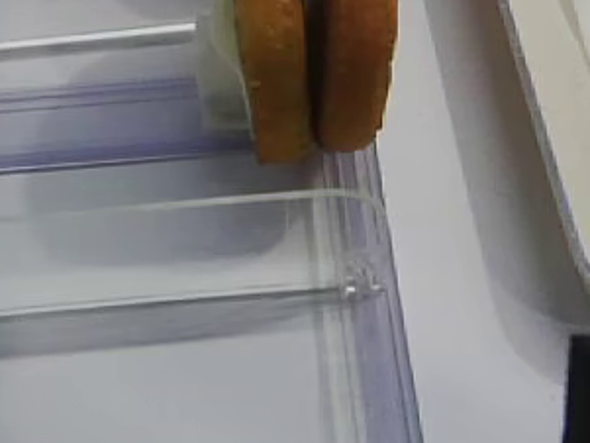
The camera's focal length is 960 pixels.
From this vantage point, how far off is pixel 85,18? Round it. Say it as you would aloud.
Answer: thirty-eight centimetres
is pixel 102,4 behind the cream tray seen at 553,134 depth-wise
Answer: yes
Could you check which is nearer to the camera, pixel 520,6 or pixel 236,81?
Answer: pixel 236,81
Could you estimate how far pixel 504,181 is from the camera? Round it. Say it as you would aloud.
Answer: thirty-four centimetres
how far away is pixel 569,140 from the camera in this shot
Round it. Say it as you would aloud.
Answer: thirty-four centimetres
